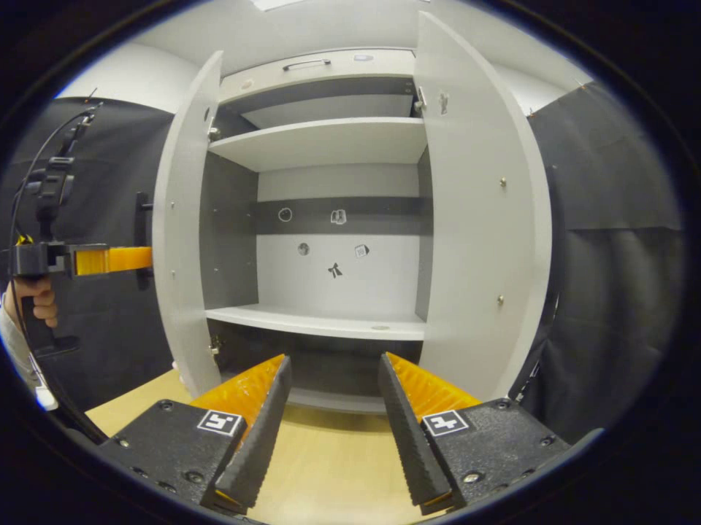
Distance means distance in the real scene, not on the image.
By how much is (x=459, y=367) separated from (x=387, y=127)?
1.535ft

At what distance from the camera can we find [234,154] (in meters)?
0.492

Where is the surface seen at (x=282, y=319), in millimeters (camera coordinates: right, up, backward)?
(-148, -143, -483)

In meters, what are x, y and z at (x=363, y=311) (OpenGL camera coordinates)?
(0.041, -0.172, -0.706)

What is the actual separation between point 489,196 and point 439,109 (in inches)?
7.87

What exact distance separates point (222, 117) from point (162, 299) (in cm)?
52.4

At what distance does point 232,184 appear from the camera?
0.559 metres

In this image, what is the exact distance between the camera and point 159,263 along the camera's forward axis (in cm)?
31.0

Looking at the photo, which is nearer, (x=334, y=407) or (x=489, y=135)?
(x=489, y=135)

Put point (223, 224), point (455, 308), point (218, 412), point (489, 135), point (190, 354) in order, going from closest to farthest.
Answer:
1. point (218, 412)
2. point (489, 135)
3. point (455, 308)
4. point (190, 354)
5. point (223, 224)

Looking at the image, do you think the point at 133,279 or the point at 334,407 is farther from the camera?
the point at 133,279

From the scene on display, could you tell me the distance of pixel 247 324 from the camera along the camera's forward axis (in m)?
0.433

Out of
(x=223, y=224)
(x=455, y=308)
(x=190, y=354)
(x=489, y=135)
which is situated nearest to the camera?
(x=489, y=135)

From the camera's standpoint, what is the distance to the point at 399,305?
2.262 ft

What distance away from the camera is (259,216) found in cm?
71.5

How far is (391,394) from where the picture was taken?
0.110m

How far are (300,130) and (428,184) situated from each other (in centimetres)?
31.2

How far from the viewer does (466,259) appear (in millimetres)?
228

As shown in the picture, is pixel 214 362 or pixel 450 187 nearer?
pixel 450 187

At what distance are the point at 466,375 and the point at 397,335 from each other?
23.6 cm

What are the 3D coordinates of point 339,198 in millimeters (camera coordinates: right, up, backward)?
(-32, 218, -681)

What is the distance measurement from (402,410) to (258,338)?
2.182 feet

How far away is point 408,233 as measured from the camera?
2.185 ft
